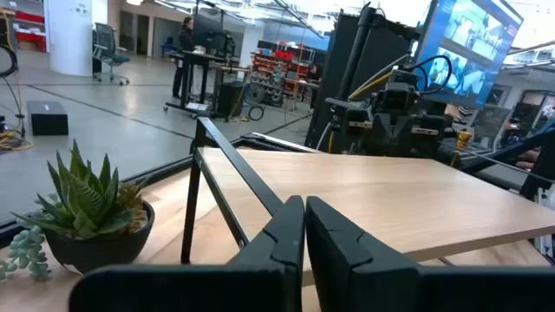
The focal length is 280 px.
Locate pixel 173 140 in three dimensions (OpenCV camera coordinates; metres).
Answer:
(-0.967, -0.162, 2.534)

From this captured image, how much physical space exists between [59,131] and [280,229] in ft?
9.78

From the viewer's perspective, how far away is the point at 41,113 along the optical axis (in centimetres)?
227.8

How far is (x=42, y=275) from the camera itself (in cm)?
27.1

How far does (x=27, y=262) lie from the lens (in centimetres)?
27.8

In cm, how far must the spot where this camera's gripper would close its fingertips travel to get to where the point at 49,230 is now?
30.8

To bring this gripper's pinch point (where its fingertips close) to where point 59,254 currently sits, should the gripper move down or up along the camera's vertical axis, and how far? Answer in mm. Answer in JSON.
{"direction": "down", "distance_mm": 80}

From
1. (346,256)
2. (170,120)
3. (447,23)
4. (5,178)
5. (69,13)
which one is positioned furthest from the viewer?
(69,13)

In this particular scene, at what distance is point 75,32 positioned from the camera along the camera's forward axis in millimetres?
3636

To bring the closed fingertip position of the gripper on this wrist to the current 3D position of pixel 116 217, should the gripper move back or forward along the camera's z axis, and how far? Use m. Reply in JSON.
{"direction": "forward", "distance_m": 0.195}

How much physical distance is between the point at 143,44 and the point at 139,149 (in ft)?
8.75

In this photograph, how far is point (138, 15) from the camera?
13.277 feet

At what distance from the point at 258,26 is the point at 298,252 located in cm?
416.6

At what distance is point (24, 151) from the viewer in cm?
199.3

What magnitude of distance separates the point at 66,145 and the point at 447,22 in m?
2.58

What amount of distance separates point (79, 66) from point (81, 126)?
182.3cm

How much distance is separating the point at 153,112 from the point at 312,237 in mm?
3427

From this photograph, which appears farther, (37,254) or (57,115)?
(57,115)

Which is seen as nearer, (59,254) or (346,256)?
(346,256)

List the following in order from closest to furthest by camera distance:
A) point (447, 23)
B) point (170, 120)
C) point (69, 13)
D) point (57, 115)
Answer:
point (447, 23) < point (57, 115) < point (170, 120) < point (69, 13)

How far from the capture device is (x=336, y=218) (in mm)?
84

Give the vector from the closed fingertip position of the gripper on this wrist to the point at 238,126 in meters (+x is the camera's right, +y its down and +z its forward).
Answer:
(-0.465, -0.371, 3.013)

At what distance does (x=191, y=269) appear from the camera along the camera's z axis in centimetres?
3.6

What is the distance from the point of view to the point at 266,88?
399.3 cm

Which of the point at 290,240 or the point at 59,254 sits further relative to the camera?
the point at 59,254

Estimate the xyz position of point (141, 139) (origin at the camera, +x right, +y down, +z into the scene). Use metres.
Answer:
(-1.217, -0.165, 2.463)

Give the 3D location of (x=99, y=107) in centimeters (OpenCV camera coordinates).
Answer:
(-195.9, -55.1, 301.8)
